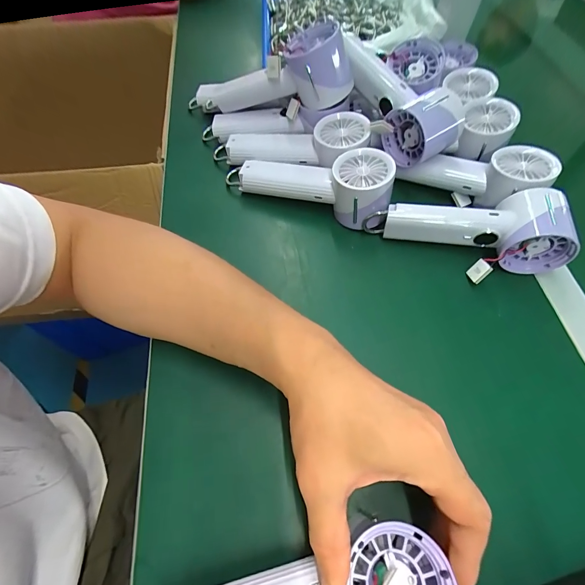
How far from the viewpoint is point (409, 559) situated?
0.192 meters

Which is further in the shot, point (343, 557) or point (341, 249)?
point (341, 249)

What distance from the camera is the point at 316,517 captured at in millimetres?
179

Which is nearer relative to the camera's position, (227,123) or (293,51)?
(293,51)

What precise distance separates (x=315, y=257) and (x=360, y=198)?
7.7cm

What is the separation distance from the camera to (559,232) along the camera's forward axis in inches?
11.38

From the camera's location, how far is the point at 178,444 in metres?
0.274

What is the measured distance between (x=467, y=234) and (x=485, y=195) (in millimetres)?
71

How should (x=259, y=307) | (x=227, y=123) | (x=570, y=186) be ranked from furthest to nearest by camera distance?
(x=570, y=186)
(x=227, y=123)
(x=259, y=307)

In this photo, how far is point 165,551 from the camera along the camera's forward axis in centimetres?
23.1

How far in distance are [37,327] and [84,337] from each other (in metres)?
0.149

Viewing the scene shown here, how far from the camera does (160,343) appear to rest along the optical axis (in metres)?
0.292

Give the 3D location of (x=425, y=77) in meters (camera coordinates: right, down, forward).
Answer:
(0.152, -0.245, 0.369)

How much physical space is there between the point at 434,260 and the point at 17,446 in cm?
41.3

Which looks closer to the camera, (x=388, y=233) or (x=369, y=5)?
(x=388, y=233)

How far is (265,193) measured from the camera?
1.258 feet

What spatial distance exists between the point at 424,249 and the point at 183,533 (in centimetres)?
33.9

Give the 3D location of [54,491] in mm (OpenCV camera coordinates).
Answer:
(-218, 182, 296)

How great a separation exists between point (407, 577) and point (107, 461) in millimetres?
362

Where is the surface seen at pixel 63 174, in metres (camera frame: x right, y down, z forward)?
(-0.305, -0.158, 0.431)

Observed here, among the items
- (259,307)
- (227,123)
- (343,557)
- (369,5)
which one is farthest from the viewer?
(369,5)

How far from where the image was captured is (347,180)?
33.1 centimetres

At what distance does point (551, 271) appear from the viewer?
326 mm
